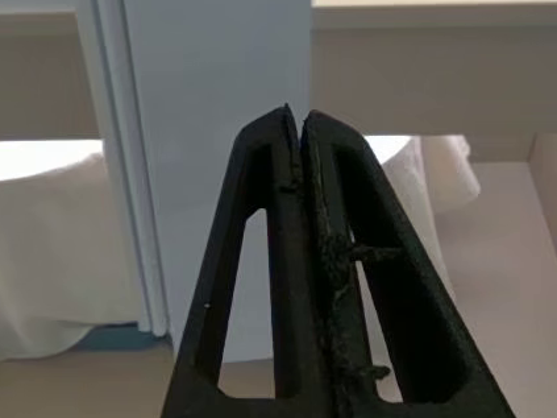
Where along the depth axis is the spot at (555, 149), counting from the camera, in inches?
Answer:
37.5 in
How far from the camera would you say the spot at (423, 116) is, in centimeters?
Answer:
50.2 cm
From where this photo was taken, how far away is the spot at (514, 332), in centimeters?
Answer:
90.4 cm
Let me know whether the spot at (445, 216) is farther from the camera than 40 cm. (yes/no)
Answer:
yes
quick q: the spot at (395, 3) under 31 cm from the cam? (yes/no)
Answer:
no
